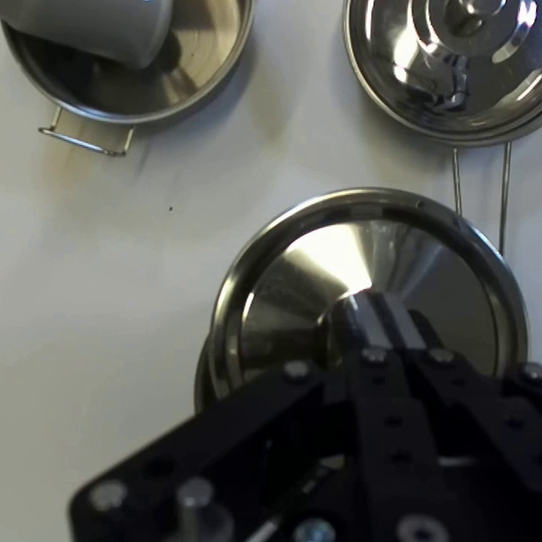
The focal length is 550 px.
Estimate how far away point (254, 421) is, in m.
0.105
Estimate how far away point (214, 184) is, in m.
0.242
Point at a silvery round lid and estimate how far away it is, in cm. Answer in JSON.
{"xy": [301, 302], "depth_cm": 18.2}
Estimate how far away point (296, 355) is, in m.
0.181
